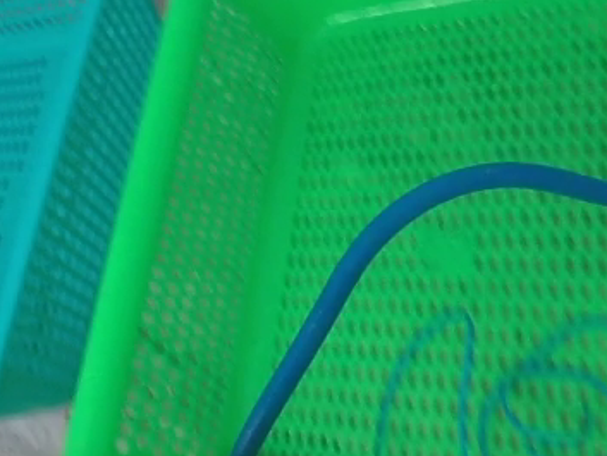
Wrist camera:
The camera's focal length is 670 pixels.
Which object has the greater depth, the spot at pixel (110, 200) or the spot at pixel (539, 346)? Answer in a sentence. Comparing the spot at pixel (110, 200) with the spot at pixel (539, 346), the object at greater depth is the spot at pixel (110, 200).
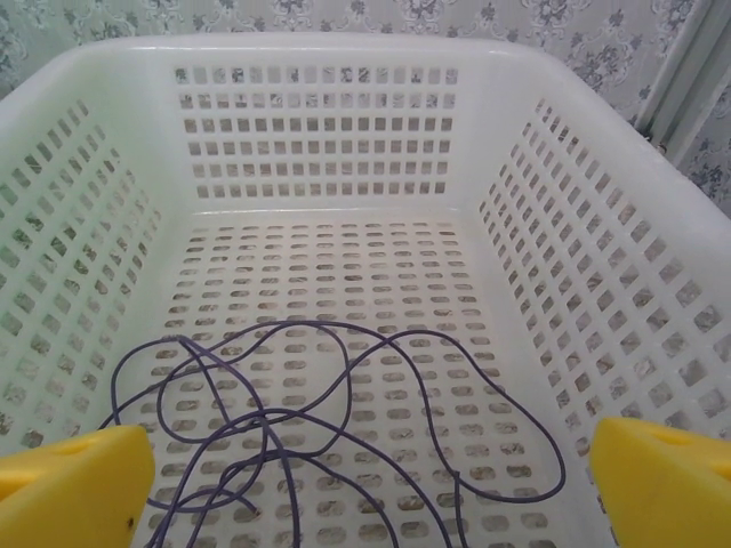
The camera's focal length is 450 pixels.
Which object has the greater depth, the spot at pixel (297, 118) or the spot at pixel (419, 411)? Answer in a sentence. Comparing the spot at pixel (297, 118) with the spot at pixel (419, 411), the object at greater depth is the spot at pixel (297, 118).
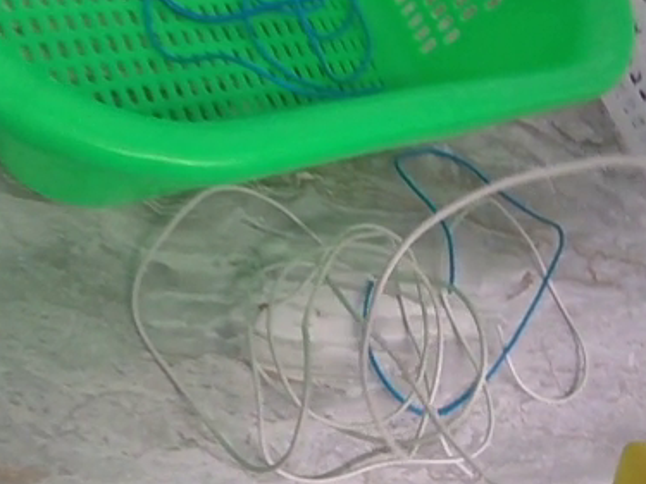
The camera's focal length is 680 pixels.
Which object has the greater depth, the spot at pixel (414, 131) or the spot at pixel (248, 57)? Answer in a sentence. Comparing the spot at pixel (414, 131) with the spot at pixel (248, 57), the object at greater depth is the spot at pixel (248, 57).
